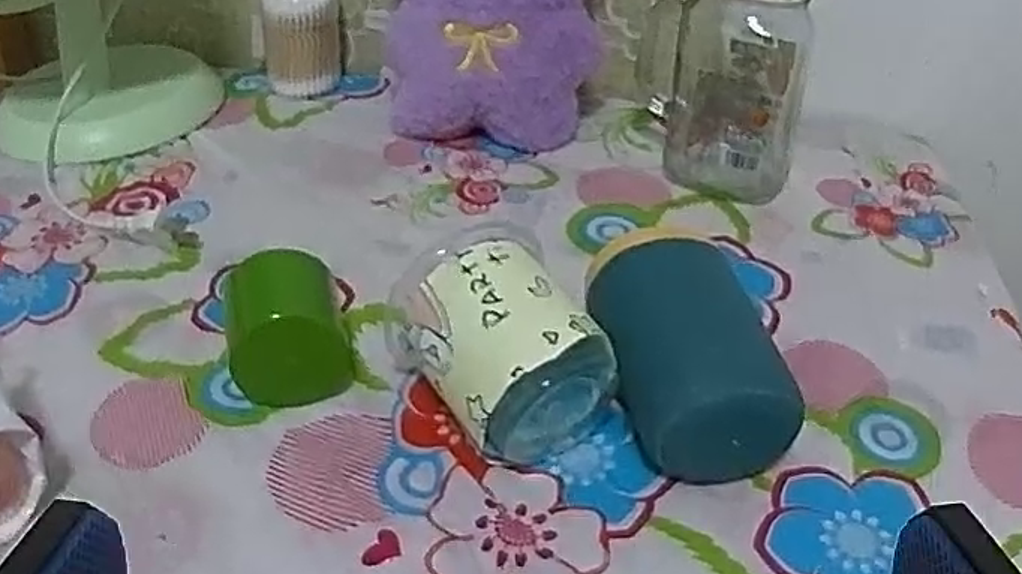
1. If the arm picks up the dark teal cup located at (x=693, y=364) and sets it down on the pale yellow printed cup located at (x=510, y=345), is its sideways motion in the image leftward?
Yes.
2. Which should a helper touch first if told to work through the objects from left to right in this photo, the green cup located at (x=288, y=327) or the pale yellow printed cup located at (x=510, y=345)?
The green cup.
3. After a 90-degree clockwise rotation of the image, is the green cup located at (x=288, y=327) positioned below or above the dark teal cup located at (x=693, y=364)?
Above.
